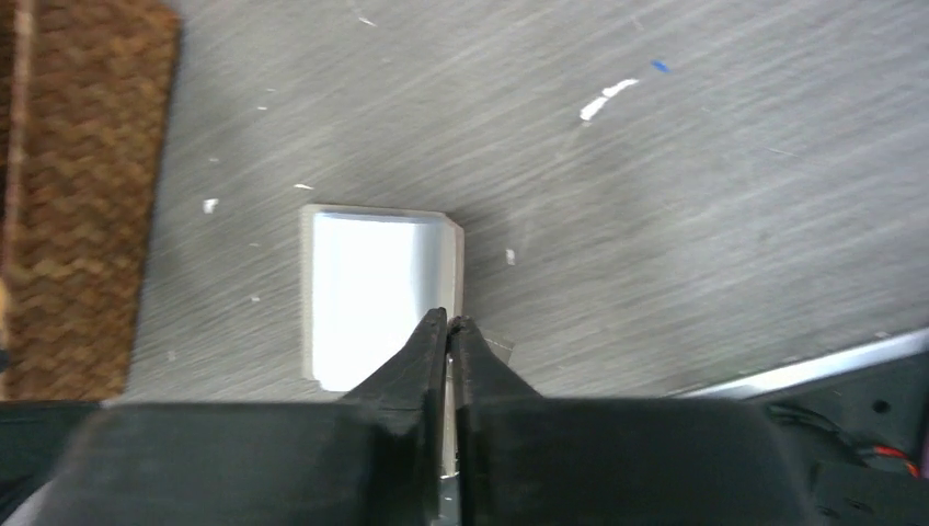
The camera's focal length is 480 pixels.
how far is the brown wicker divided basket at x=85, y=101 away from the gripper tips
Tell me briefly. 22.1 centimeters in a straight line.
